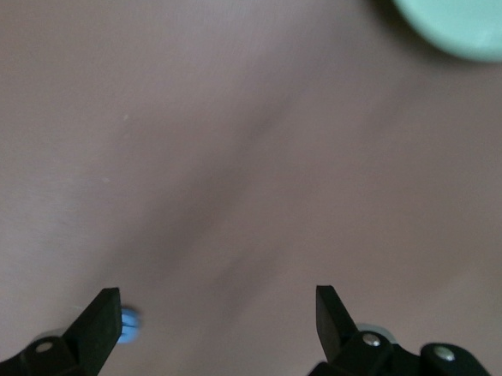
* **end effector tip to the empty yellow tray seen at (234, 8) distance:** Not found
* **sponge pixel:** Not in this picture
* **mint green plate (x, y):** (452, 8)
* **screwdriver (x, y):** Not in view
